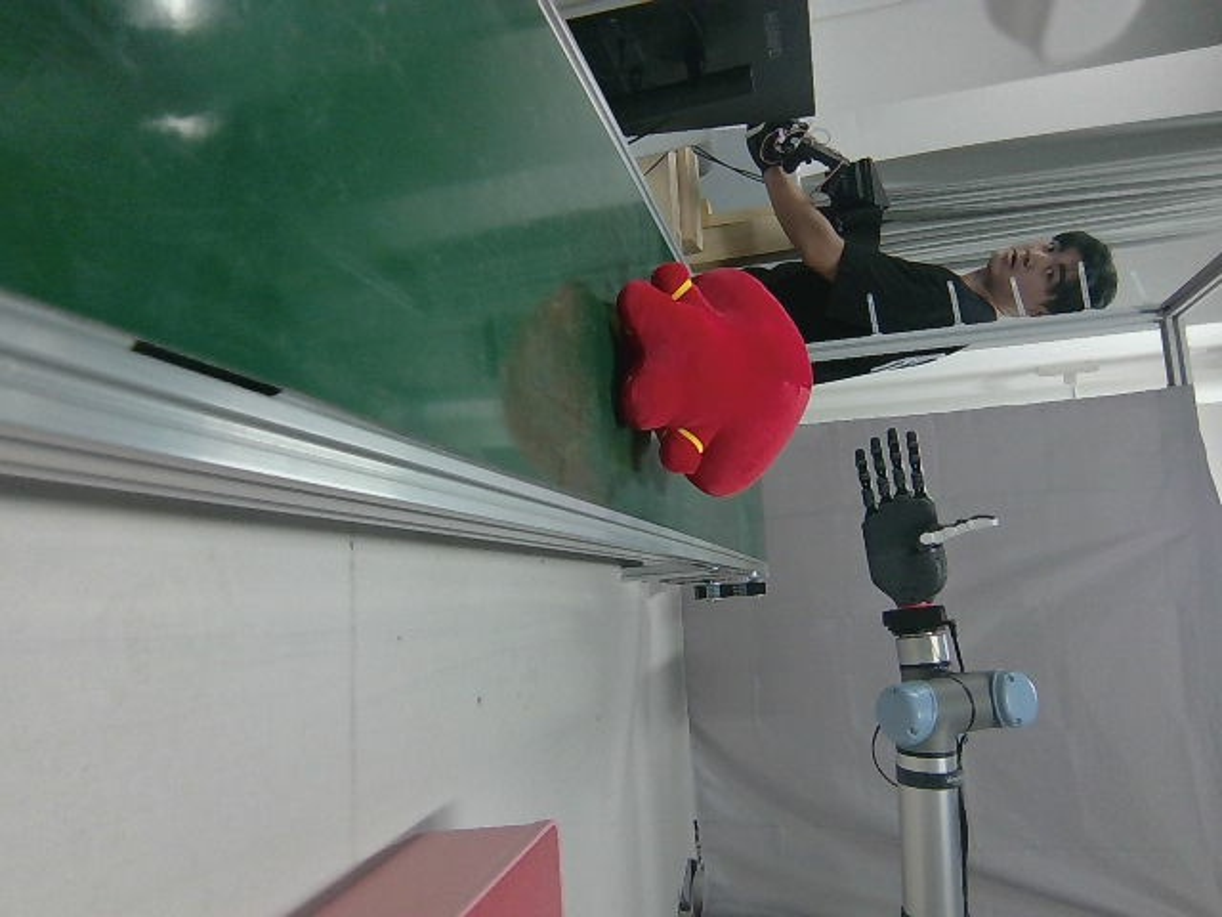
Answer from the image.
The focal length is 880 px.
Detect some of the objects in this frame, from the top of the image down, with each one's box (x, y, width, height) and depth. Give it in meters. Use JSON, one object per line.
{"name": "black monitor", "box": [569, 0, 246, 136], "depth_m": 1.227}
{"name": "red plush toy", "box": [619, 264, 194, 233], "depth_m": 0.562}
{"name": "pink box", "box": [307, 821, 256, 96], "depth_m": 0.557}

